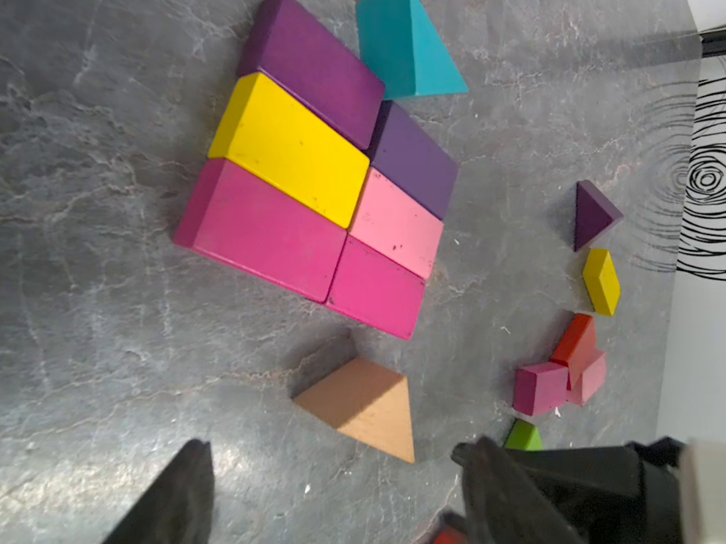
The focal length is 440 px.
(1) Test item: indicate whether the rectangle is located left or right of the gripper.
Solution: Should be left.
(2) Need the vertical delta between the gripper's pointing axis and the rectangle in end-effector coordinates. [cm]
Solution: 3.4 cm up relative to the gripper axis.
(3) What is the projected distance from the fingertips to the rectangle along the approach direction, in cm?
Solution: Approx. 8.7 cm.
